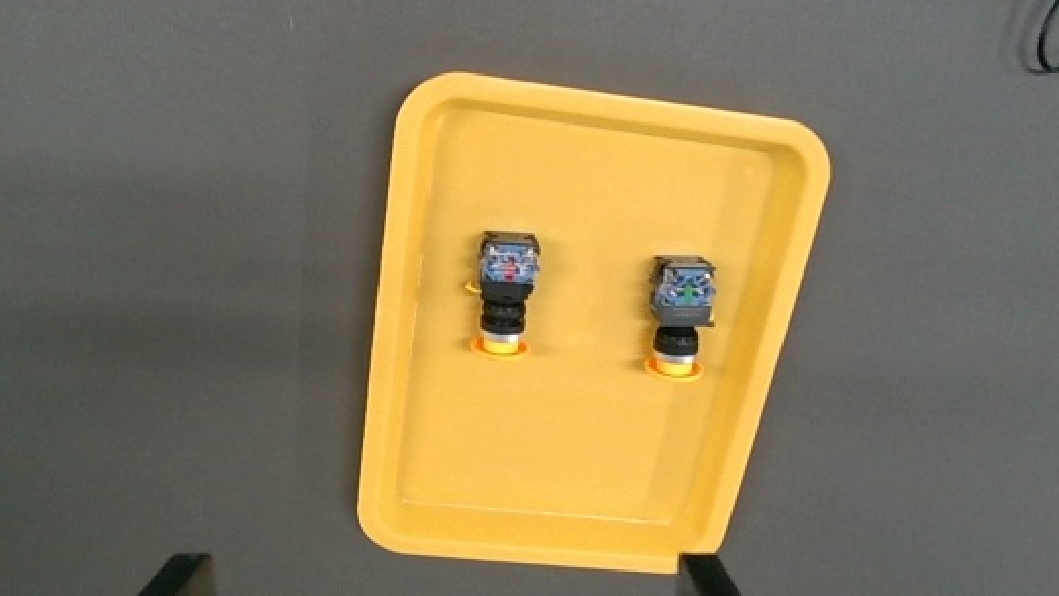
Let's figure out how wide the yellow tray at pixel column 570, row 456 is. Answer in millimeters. roughly 265 mm
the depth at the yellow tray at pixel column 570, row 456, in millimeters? About 572 mm.
